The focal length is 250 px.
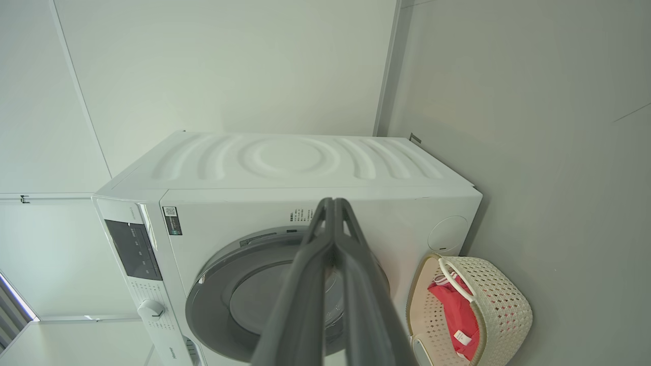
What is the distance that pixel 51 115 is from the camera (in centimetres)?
84.9

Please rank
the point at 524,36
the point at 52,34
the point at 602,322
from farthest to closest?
the point at 52,34 → the point at 524,36 → the point at 602,322

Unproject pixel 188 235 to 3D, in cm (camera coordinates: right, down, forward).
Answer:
(-27.9, 6.6, 51.1)

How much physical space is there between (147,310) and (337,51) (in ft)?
3.334

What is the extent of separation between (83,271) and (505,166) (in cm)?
170.1

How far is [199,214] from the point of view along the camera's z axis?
49.2 centimetres

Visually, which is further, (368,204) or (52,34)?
(52,34)

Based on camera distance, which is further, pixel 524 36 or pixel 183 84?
pixel 183 84

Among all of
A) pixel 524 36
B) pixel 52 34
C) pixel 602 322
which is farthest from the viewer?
pixel 52 34

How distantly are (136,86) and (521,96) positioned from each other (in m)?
1.164

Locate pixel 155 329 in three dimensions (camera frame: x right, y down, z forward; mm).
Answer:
(-443, 330, 642)

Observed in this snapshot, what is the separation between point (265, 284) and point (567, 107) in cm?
71.0

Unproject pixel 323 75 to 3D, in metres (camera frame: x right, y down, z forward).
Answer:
(-0.009, -0.493, 0.961)

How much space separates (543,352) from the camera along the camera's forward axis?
44.6 cm

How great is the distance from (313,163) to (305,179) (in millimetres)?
106

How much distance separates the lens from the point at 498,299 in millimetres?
442

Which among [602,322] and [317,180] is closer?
[602,322]

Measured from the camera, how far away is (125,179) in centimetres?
53.2

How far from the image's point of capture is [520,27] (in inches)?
19.32

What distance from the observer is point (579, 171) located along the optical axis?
0.405 meters

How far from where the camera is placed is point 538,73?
466mm

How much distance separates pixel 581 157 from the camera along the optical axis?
403mm

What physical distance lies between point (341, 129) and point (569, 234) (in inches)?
32.86
